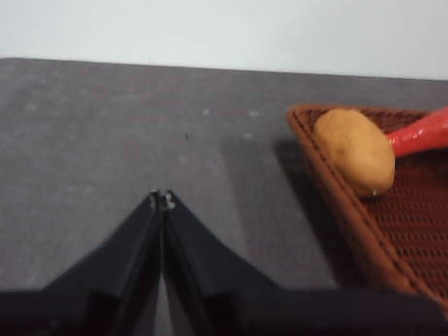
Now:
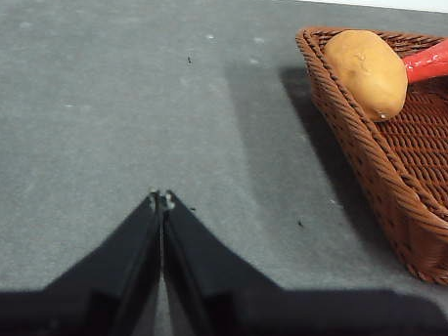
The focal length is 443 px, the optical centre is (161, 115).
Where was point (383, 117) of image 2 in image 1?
[376, 194]
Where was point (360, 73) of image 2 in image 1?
[348, 152]
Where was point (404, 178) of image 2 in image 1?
[395, 262]
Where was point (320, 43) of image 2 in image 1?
[310, 121]
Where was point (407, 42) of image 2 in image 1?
[393, 117]
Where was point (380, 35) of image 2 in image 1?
[366, 112]
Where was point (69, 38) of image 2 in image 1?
[72, 119]
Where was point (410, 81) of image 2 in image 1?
[398, 157]
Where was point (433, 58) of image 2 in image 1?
[419, 133]
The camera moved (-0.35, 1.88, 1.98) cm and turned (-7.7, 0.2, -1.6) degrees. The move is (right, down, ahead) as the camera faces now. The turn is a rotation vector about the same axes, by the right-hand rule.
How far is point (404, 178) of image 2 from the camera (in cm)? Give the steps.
Same point in image 1: (395, 262)
Lens distortion: small
With the camera's turn undone = (395, 262) rotated by (7.7, -0.2, 1.6) degrees = (382, 204)
Disparity in y = 204 - 178 = 26 px
Pixels from centre = 204 - 115 = 89 px
Depth = (focal length · move down - pixels from centre · move ahead) / disparity = (443 · 1.88 - 89 · 1.98) / 26 = (832.84 - 176.22) / 26 = 656.62 / 26 = 25.3 cm
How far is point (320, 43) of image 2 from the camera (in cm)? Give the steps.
Same point in image 1: (310, 121)
Lens distortion: small
With the camera's turn undone = (310, 121) rotated by (7.7, -0.2, 1.6) degrees = (310, 65)
Disparity in y = 65 - 43 = 22 px
Pixels from centre = 65 - 115 = -50 px
Depth = (focal length · move down - pixels from centre · move ahead) / disparity = (443 · 1.88 - (-50) · 1.98) / 22 = (832.84 - (-99)) / 22 = 931.84 / 22 = 42.4 cm
